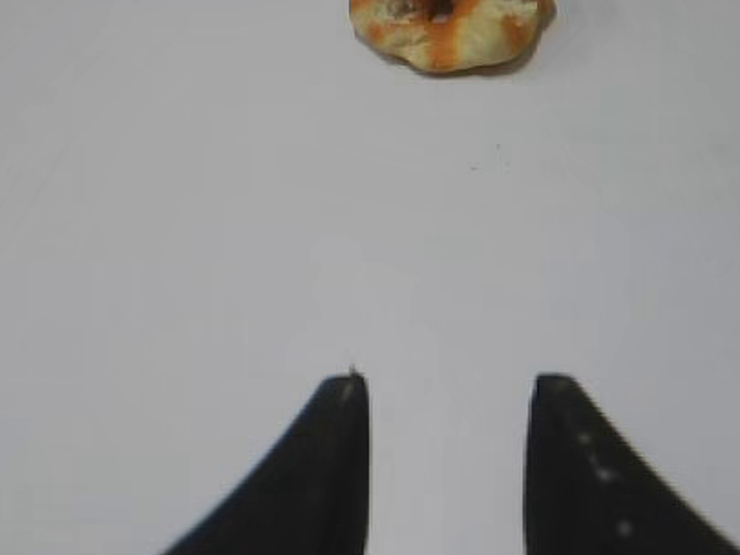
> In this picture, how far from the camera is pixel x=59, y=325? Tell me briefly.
14.4 in or so.
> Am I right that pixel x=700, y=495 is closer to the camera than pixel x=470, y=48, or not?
yes
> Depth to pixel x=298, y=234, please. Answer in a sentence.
Its depth is about 15.1 in.
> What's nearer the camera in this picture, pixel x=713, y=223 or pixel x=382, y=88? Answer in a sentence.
Pretty sure it's pixel x=713, y=223.
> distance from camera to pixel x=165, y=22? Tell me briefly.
18.2 in from the camera.
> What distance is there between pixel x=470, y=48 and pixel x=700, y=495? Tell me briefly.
~8.5 in
